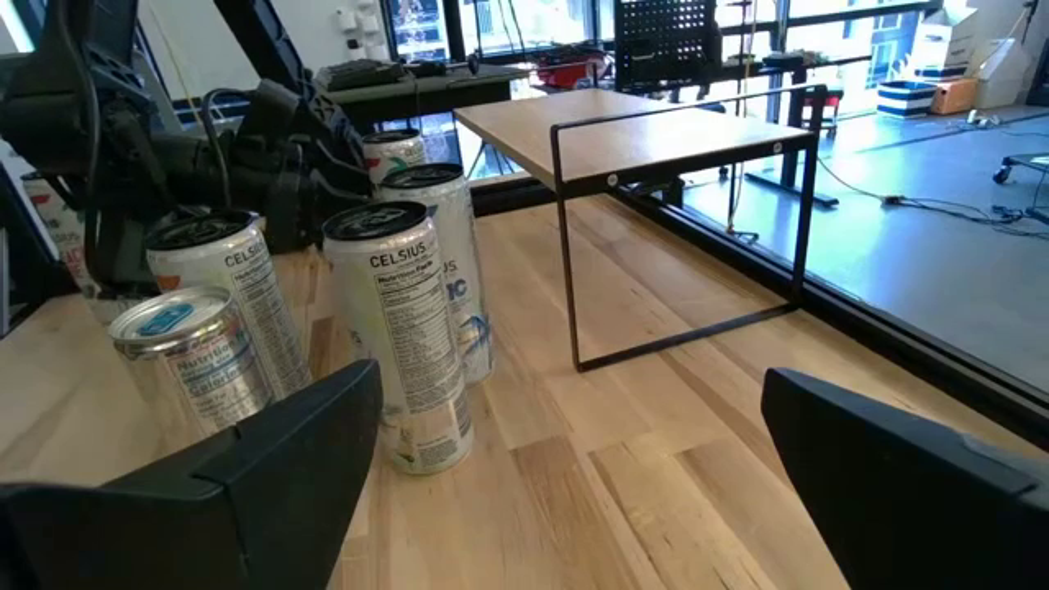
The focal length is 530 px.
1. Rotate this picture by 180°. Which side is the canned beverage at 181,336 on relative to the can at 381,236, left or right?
right
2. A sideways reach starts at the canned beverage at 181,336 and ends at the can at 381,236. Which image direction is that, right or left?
right
